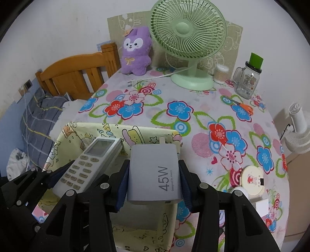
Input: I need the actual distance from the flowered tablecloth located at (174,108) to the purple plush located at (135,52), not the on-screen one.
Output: 283 mm
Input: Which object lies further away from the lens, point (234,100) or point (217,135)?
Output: point (234,100)
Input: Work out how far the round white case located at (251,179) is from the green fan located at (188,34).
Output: 363 mm
